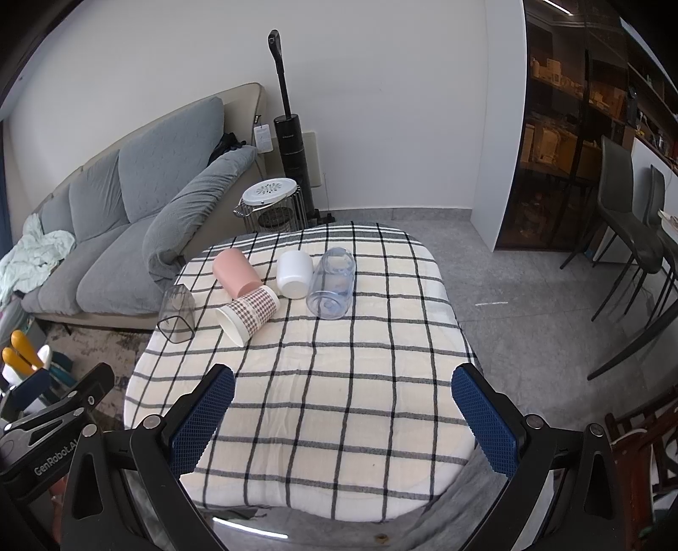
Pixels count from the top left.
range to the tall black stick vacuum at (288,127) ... 92.1cm
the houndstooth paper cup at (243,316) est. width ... 6.0cm
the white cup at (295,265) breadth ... 6.3cm
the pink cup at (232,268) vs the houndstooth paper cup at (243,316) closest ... the houndstooth paper cup
